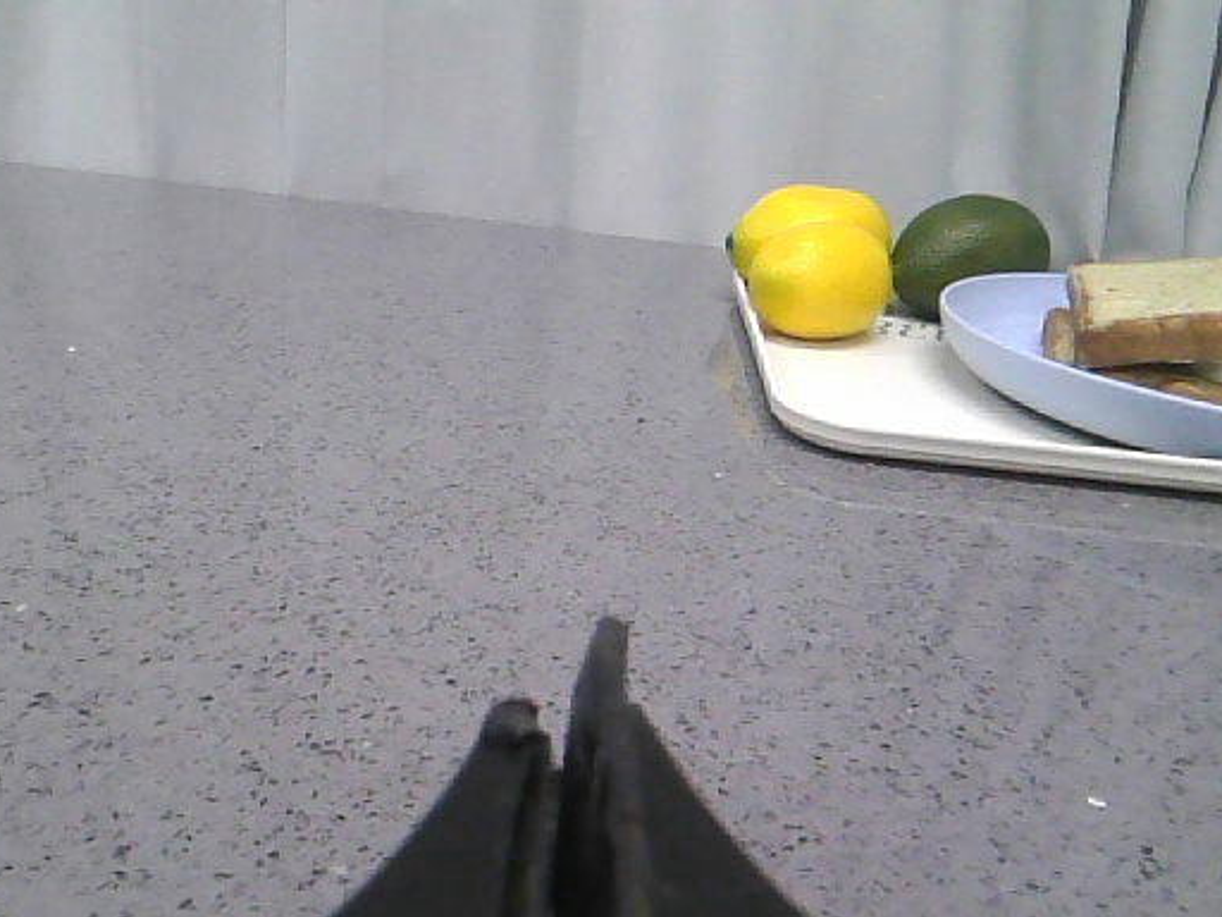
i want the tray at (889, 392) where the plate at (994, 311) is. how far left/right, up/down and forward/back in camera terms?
3 in to the right, 2 in up and 3 in forward.
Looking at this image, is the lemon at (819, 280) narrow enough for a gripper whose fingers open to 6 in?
Yes.
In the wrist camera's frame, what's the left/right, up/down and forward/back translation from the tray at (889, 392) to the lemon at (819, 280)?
1 in to the left, 2 in up and 1 in forward.
